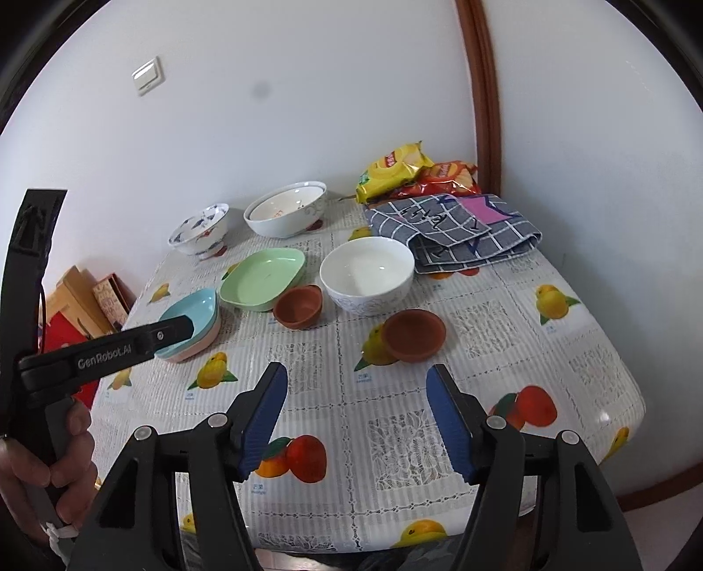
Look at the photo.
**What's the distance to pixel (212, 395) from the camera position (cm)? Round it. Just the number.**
31

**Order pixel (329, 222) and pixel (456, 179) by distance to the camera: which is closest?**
pixel (456, 179)

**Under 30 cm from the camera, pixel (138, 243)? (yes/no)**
No.

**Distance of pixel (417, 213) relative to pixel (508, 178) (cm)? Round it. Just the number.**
35

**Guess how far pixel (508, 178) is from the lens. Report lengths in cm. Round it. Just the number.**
58

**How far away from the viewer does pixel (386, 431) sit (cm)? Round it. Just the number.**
25

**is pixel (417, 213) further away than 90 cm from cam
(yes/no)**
No.

